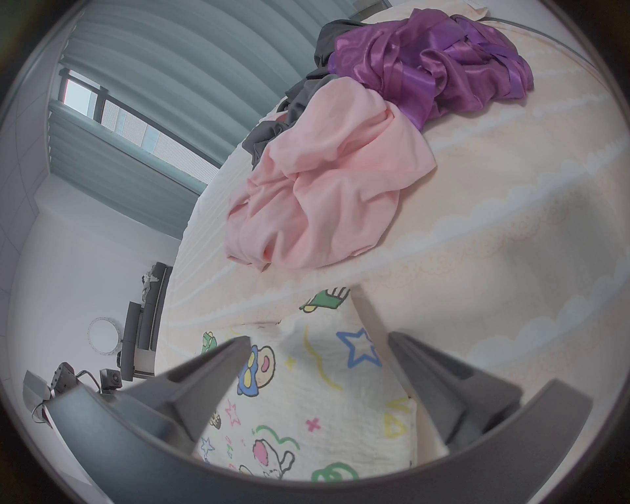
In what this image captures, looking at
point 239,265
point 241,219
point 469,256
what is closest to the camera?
point 469,256

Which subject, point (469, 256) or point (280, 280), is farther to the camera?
point (280, 280)

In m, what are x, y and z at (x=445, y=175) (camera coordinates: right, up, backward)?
(0.100, 0.059, -0.103)

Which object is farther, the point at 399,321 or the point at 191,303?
the point at 191,303

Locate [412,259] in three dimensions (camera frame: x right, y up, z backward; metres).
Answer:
(0.065, -0.005, -0.102)

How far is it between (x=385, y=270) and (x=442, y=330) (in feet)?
0.173

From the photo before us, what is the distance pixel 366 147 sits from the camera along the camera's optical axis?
107mm

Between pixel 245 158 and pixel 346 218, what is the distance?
0.620m

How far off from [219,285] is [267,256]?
0.636 ft

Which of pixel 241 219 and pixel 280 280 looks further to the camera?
pixel 280 280

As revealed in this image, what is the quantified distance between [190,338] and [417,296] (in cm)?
44.5

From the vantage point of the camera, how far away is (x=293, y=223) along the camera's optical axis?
0.419 feet

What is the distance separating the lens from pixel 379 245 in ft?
0.399

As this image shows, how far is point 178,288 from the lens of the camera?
57.0 centimetres

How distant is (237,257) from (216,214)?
1.366 feet

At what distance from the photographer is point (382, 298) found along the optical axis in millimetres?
107

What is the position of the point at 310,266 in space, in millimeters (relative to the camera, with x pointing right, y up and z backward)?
(-3, -11, -133)

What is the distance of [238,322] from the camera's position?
20.4 centimetres

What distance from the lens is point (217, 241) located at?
377 millimetres

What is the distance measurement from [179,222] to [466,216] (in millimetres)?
2708

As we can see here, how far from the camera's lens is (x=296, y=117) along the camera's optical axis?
170 mm

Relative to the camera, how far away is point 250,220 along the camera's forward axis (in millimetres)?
145

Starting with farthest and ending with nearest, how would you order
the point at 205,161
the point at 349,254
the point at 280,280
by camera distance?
the point at 205,161
the point at 280,280
the point at 349,254
